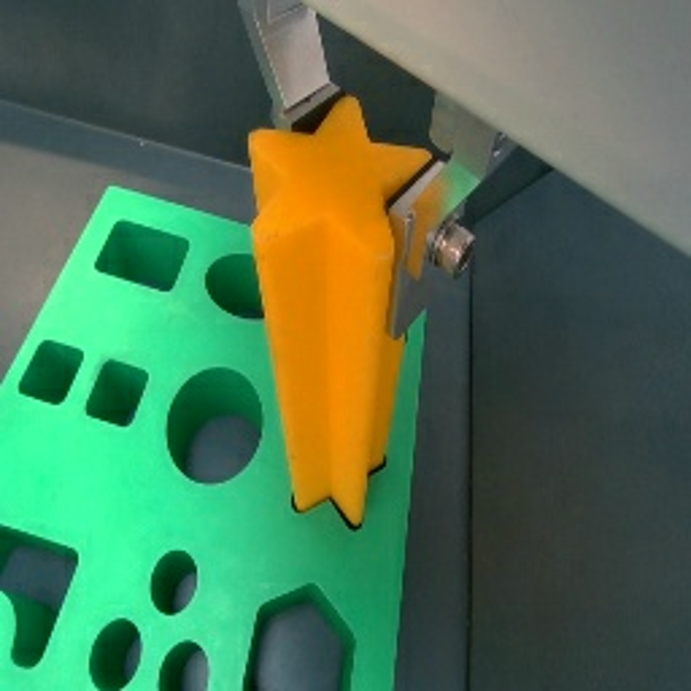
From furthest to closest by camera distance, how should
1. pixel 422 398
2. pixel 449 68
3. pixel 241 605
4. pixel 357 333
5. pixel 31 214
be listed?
pixel 31 214 → pixel 422 398 → pixel 241 605 → pixel 357 333 → pixel 449 68

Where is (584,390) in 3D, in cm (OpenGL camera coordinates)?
(15.1, -2.0, -25.5)

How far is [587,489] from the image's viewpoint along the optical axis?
0.764ft

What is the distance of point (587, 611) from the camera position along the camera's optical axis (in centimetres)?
21.1

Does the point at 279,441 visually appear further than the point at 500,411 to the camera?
No

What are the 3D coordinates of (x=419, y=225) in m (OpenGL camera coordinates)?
(0.022, 0.024, -0.110)

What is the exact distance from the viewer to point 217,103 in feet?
1.18

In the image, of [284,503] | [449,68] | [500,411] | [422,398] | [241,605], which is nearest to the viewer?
[449,68]

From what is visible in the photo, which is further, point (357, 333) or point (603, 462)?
point (603, 462)

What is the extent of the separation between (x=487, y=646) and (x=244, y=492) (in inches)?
6.01

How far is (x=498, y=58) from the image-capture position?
2.66 inches

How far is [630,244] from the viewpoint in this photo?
269 millimetres

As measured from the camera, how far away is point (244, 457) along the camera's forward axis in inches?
10.90

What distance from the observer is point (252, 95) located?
1.152ft

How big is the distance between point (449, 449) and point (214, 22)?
302 millimetres

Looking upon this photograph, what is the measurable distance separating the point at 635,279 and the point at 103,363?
0.32 m

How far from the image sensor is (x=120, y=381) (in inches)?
10.00

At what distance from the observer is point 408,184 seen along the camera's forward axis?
120mm

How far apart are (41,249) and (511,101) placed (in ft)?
1.20

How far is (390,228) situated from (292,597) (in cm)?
17.2

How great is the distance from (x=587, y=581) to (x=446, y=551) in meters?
0.08

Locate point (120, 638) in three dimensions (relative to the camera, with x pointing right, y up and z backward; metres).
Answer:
(-0.109, -0.110, -0.208)

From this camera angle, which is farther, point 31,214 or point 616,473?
point 31,214
